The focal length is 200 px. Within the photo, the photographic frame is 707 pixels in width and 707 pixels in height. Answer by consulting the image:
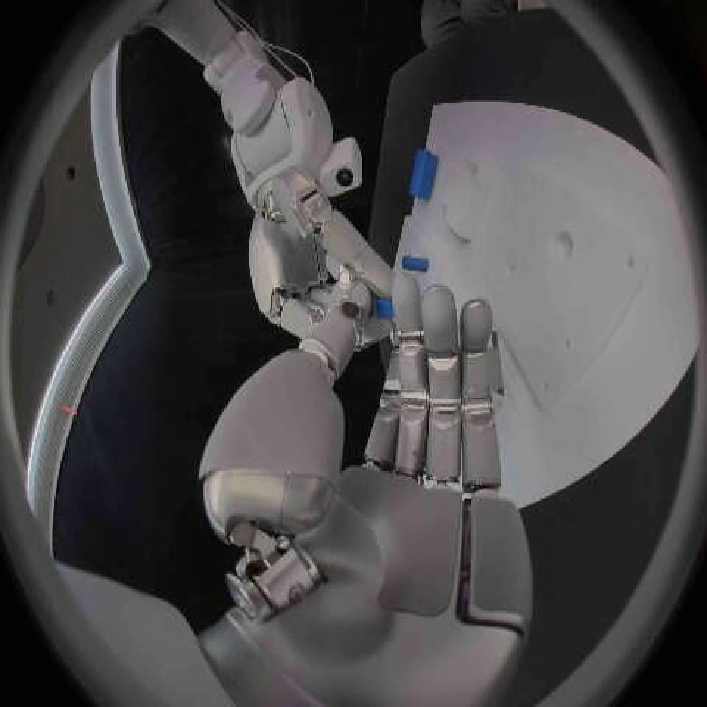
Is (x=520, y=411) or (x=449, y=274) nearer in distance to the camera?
(x=520, y=411)

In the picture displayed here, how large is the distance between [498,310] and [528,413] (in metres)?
0.07

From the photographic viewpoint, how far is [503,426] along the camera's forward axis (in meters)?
0.14

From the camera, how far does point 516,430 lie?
0.12 m

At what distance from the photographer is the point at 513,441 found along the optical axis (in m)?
0.13

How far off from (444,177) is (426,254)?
0.09 metres

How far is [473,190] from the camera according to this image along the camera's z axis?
0.517 feet

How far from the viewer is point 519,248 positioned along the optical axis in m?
0.12

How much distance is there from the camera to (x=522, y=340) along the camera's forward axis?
0.392ft

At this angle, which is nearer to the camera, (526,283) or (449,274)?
(526,283)

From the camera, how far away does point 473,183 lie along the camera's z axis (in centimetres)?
15.5

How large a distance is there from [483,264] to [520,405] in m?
0.11

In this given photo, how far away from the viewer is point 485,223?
150 mm

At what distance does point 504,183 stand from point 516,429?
0.546 feet

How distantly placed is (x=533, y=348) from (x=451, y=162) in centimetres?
19.9

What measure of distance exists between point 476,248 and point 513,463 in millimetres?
163

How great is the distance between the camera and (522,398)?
12.1 cm

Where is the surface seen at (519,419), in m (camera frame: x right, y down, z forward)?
(0.127, 0.041, 0.123)

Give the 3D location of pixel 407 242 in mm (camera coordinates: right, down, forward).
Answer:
(84, -152, 313)

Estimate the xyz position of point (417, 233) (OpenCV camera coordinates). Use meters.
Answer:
(0.094, -0.151, 0.282)
